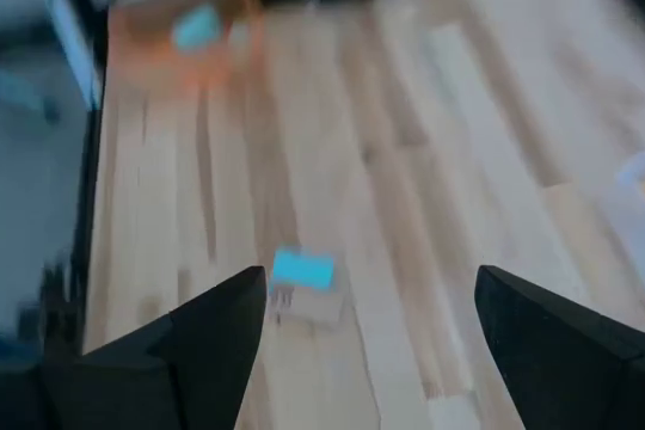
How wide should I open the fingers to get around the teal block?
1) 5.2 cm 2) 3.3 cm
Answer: 2
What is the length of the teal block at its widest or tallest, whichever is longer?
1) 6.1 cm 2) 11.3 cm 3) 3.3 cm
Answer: 1
